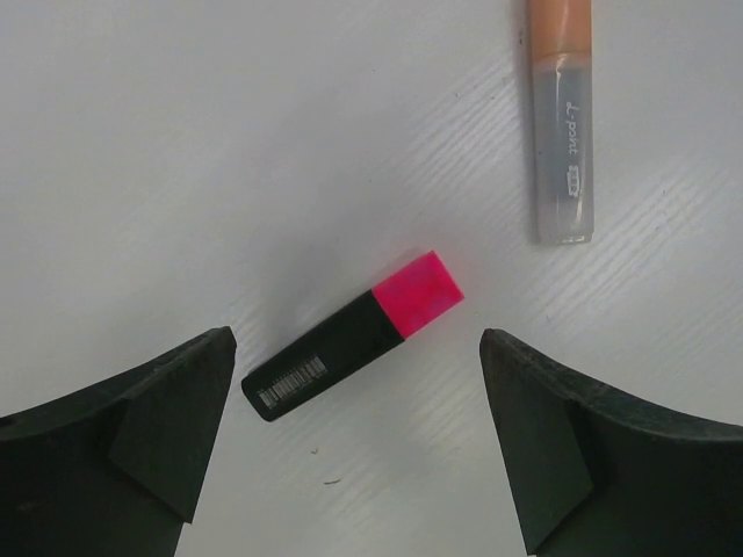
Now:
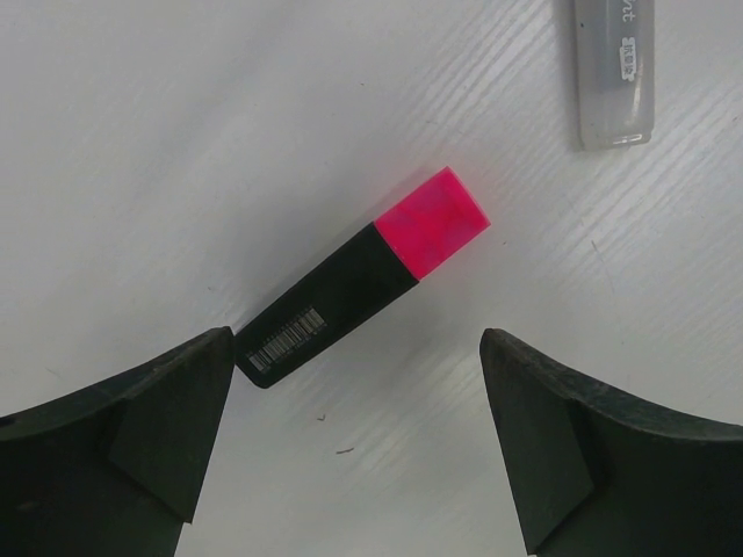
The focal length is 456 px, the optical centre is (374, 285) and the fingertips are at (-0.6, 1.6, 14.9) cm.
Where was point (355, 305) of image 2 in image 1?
[352, 355]
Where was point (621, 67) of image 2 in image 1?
[568, 186]
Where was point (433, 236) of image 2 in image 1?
[418, 304]
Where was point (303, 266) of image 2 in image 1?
[310, 320]
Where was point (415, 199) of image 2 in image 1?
[405, 273]
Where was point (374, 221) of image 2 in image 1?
[372, 288]
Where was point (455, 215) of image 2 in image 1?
[437, 288]
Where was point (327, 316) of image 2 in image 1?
[328, 363]
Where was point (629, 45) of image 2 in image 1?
[574, 171]
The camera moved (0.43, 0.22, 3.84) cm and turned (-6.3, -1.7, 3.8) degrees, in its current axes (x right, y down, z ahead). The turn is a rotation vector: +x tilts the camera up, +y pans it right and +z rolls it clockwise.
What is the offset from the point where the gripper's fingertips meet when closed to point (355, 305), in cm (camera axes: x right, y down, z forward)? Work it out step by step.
In image 1: (352, 355)
Lens distortion: small
Without the rotation = (352, 355) rotated by (6.3, 1.7, -3.8) degrees = (369, 305)
Disparity in x = 369 - 355 = 14 px
Pixels from centre = 369 - 374 = -5 px
Depth = (focal length × move right - pixels from centre × move ahead) / disparity = (456 × 0.43 - (-5) × 3.84) / 14 = (196.08 - (-19.2)) / 14 = 215.28 / 14 = 15.4 cm
Right of the camera = (x - centre x) × depth / focal length = (355 - 374) × 15.4 / 456 = -0.6 cm
Down from the camera = (y - centre y) × depth / focal length = (305 - 285) × 15.4 / 456 = 0.7 cm
Offset = (right, down, depth) - fingertips = (-0.6, 0.7, 15.4) - (-0.6, 1.6, 14.9) = (0.0, -0.9, 0.5) cm
Between the fingers? maybe
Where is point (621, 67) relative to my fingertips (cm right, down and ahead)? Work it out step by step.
In image 1: (568, 186)
Lens distortion: small
Without the rotation = (568, 186) rotated by (6.3, 1.7, -3.8) degrees = (582, 116)
Disparity in y = 116 - 67 = 49 px
Pixels from centre = 116 - 285 = -169 px
Depth = (focal length × move down - pixels from centre × move ahead) / disparity = (456 × 0.22 - (-169) × 3.84) / 49 = (100.32 - (-648.96)) / 49 = 749.28 / 49 = 15.3 cm
Right of the camera = (x - centre x) × depth / focal length = (621 - 374) × 15.3 / 456 = 8.3 cm
Down from the camera = (y - centre y) × depth / focal length = (67 - 285) × 15.3 / 456 = -7.3 cm
Offset = (right, down, depth) - fingertips = (8.3, -7.3, 15.3) - (-0.6, 1.6, 14.9) = (8.9, -8.9, 0.4) cm
Between the fingers? no
